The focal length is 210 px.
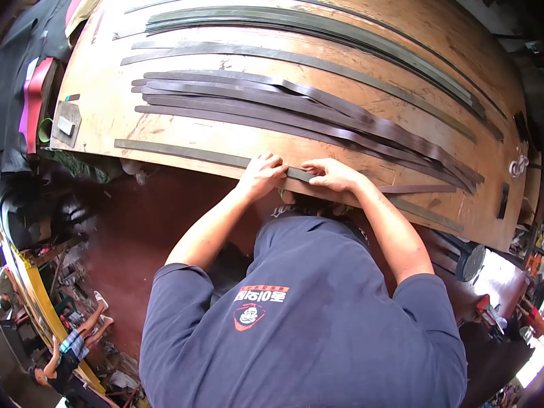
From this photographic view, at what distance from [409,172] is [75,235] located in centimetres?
298.1

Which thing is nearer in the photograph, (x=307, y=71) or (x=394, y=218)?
(x=394, y=218)

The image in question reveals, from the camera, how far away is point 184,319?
0.720 ft

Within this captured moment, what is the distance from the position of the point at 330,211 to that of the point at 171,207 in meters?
1.251

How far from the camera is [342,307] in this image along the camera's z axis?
0.230m

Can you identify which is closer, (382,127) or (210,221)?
(210,221)

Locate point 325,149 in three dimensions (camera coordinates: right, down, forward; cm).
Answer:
(14.3, -14.7, 53.6)

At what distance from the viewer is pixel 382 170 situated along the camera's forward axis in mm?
543

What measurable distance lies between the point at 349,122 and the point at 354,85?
12.3cm

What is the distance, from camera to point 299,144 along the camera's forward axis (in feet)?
1.763

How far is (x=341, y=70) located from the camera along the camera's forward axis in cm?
48.2

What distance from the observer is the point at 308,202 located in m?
1.391

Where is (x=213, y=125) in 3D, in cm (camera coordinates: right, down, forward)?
(-16.3, -21.8, 54.0)

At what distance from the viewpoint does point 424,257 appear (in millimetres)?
307

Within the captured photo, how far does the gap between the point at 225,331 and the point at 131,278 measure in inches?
90.49

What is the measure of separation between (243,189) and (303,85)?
323 millimetres

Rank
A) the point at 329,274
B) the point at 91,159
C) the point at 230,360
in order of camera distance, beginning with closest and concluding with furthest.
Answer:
the point at 230,360 < the point at 329,274 < the point at 91,159

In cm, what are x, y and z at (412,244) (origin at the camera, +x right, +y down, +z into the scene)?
(25.9, 7.3, 31.7)

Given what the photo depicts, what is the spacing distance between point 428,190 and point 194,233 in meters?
0.715

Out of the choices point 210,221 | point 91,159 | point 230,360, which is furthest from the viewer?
point 91,159

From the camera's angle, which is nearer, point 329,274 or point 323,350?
point 323,350

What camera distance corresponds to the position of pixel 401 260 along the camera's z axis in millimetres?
334

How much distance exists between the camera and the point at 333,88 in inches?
19.52
